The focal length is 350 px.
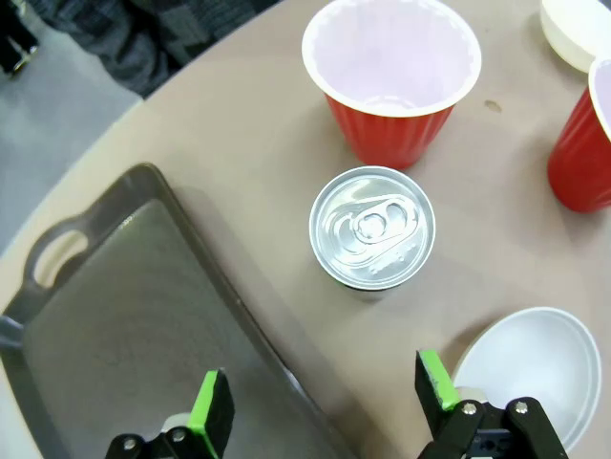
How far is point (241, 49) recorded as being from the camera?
1.012 feet

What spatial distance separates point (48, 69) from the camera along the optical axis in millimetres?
1705

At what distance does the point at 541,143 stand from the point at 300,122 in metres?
0.21

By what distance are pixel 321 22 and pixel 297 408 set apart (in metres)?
0.25

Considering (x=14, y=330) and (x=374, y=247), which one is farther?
(x=14, y=330)

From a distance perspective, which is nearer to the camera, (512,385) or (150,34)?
(512,385)

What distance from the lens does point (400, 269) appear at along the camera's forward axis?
0.13 meters

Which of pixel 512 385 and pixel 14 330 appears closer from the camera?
pixel 512 385

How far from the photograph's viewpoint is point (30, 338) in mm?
279

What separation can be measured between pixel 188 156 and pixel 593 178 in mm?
318

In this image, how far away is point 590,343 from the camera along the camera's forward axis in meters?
0.16

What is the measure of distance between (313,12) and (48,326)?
42.2 cm

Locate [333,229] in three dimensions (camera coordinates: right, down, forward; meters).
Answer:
(0.011, -0.002, 0.134)

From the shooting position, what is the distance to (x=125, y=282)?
270mm

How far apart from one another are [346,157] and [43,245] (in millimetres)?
287

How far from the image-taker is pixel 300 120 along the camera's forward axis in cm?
27.8

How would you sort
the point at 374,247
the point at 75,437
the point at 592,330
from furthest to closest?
the point at 75,437
the point at 592,330
the point at 374,247

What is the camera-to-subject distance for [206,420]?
4.10 inches

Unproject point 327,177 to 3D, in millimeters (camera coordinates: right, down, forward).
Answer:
(17, -44, 262)

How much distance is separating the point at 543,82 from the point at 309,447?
1.214ft

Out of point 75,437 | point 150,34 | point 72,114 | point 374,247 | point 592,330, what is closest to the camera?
point 374,247

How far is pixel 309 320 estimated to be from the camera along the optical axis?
241 millimetres

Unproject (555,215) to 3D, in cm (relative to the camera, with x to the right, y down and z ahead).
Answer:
(19.8, -1.5, 22.4)
